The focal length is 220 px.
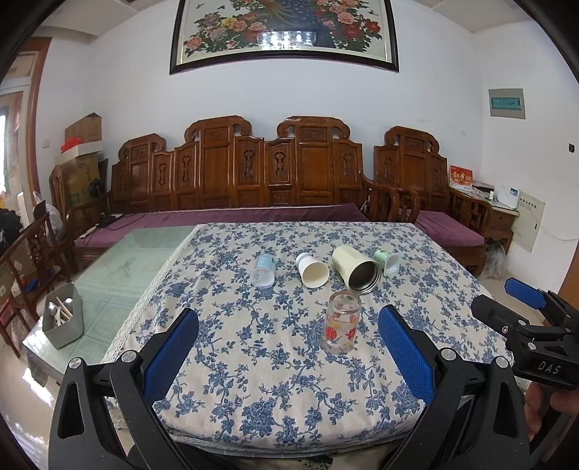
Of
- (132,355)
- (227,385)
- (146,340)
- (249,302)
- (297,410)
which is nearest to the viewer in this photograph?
(132,355)

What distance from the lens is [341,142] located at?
144.7 cm

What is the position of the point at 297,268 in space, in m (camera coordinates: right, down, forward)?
(0.023, 0.063, 0.621)

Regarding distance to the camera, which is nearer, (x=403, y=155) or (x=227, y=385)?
(x=227, y=385)

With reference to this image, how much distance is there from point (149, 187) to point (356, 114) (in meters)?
1.721

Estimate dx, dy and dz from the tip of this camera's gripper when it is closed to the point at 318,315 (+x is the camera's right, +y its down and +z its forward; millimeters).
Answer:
(64, 112, 324)

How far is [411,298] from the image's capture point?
0.485m

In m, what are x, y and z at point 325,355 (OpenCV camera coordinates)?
(0.066, 0.196, 0.361)

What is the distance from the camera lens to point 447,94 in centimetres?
124.7

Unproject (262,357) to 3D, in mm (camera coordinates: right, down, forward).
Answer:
(-47, 195, 354)

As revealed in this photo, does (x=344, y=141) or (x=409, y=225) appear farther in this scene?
(x=344, y=141)

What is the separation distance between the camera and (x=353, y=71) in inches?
49.58

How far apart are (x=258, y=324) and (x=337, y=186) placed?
1295mm

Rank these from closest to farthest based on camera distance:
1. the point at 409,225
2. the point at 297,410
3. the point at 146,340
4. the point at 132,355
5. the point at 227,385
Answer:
the point at 132,355, the point at 297,410, the point at 227,385, the point at 146,340, the point at 409,225

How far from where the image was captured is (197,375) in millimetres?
309

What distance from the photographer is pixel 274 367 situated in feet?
1.103

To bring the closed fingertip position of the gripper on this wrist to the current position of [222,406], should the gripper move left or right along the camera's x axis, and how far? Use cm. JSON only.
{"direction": "left", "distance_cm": 10.1}

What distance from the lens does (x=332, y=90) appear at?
133.5 cm

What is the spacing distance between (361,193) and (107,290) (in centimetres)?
154.8

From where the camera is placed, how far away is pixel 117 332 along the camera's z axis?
0.360m

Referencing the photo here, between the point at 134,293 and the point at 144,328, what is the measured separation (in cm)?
15.5

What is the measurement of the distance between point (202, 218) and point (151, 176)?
2.283ft

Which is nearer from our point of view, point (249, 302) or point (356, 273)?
point (249, 302)

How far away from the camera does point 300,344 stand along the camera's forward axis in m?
0.383

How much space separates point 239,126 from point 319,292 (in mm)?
1401

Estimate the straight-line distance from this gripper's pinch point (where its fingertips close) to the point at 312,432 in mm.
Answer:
249

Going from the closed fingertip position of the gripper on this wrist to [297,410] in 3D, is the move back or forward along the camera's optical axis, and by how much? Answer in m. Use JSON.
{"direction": "forward", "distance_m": 0.132}
